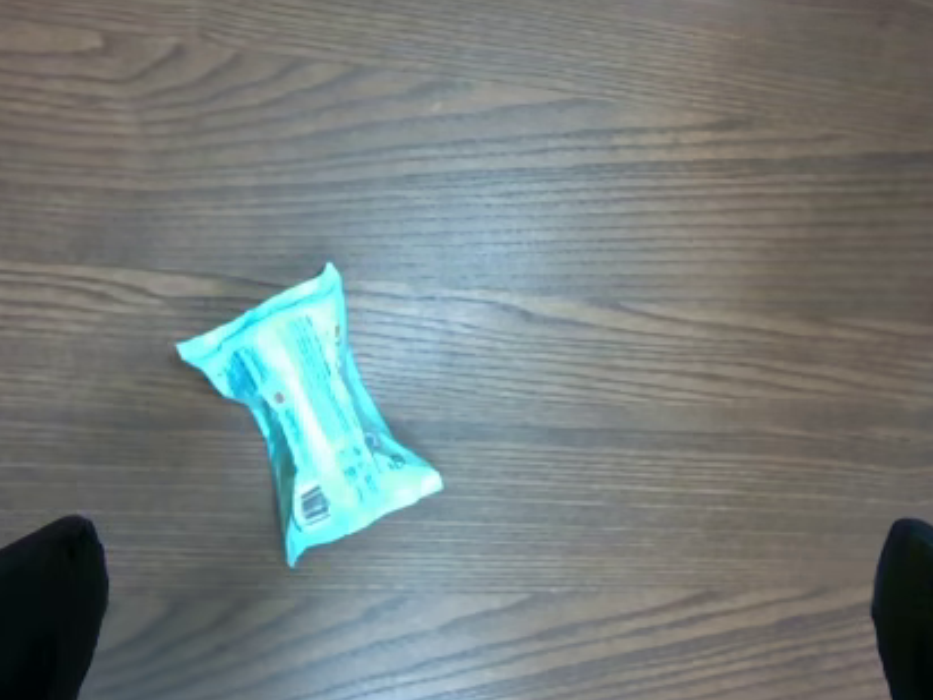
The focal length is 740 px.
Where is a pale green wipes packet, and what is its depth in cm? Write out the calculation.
Location: (277, 359)
Edge pixels: (256, 308), (368, 523)
Span in pixels = √((368 - 256)² + (523 - 308)²) = 242 px
Real span ≈ 11.9 cm
Depth = focal length × real span / span in pixels = 740 × 11.9 / 242 = 36.4 cm
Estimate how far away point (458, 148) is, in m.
0.414
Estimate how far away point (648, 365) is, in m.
0.427
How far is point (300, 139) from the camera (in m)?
0.395
